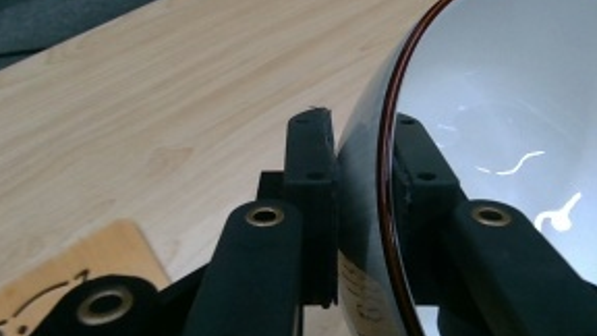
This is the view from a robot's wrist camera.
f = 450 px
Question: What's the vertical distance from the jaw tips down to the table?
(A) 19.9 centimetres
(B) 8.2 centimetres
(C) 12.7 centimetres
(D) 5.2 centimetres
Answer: (A)

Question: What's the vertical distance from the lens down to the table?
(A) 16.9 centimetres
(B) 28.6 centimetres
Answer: (B)

